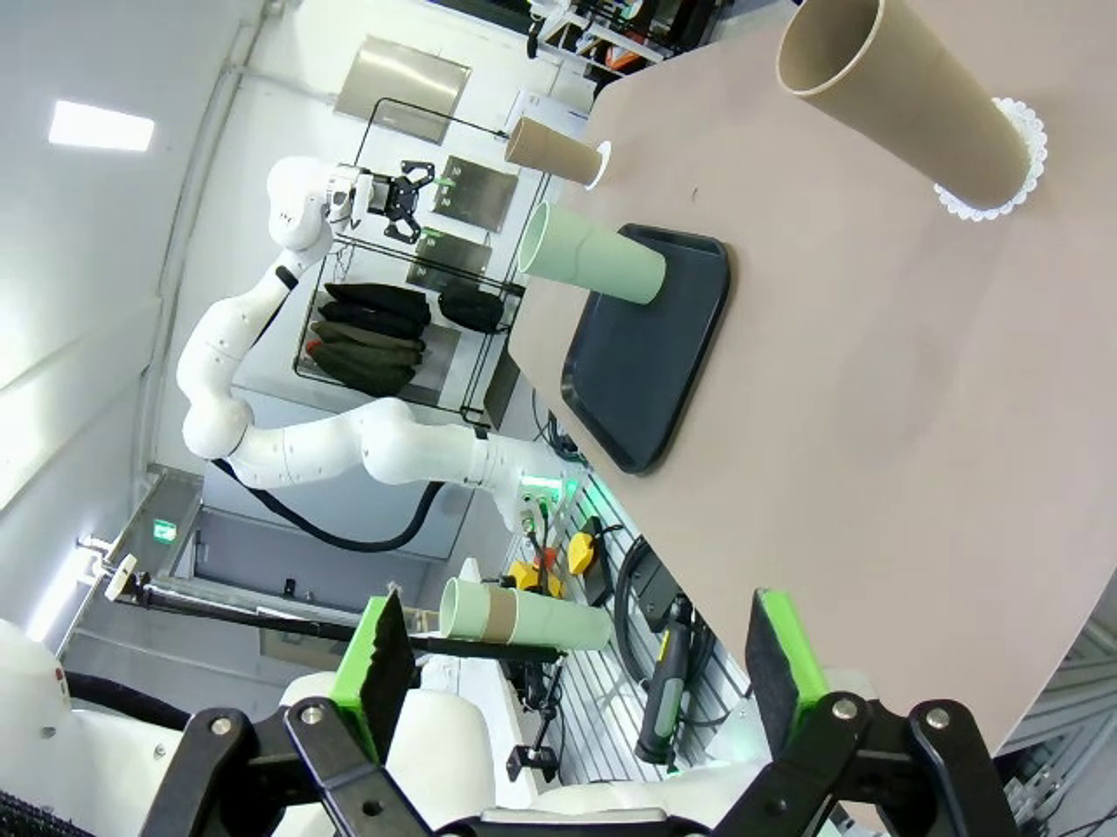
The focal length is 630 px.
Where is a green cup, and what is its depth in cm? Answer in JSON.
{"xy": [568, 248], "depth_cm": 66.7}
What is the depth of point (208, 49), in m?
3.036
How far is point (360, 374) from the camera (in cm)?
421.4
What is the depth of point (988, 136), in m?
0.271
